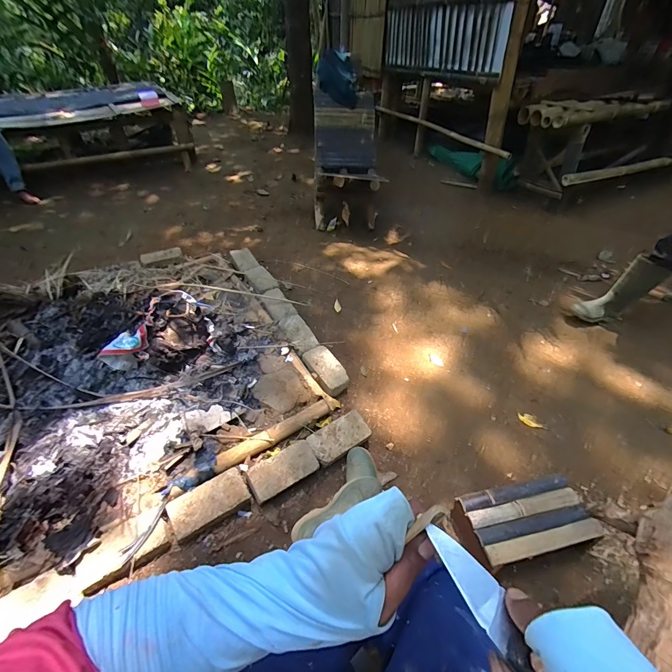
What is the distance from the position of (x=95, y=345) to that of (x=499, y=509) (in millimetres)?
1579

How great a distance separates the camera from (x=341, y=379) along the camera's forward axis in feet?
4.498

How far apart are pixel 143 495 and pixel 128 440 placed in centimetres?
21.5

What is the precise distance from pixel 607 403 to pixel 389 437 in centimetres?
91.8

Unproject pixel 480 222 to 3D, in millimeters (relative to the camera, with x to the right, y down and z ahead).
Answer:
(987, -774, 2407)

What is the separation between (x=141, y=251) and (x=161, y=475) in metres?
1.440

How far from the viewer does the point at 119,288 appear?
1.595 m

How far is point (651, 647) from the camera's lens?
16.49 inches

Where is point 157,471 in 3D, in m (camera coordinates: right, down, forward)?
(-0.555, 0.421, 1.100)

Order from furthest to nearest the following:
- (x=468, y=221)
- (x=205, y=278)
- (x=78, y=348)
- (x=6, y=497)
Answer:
(x=468, y=221)
(x=205, y=278)
(x=78, y=348)
(x=6, y=497)

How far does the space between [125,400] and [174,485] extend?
0.436 meters

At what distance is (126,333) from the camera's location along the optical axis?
4.316ft

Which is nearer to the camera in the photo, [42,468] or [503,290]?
[42,468]

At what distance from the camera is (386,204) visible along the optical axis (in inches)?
102.04

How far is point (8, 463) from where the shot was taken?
3.725 feet

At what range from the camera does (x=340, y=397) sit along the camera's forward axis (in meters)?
1.382

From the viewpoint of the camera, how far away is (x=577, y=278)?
2142 millimetres

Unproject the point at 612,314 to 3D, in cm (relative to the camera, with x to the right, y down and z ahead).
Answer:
(139.5, -11.0, 178.4)

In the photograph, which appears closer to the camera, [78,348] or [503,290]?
[78,348]

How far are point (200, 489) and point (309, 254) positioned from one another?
4.838ft

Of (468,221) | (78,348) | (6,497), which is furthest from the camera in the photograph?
(468,221)

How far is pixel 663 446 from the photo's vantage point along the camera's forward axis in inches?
50.39

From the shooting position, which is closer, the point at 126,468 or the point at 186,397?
the point at 126,468
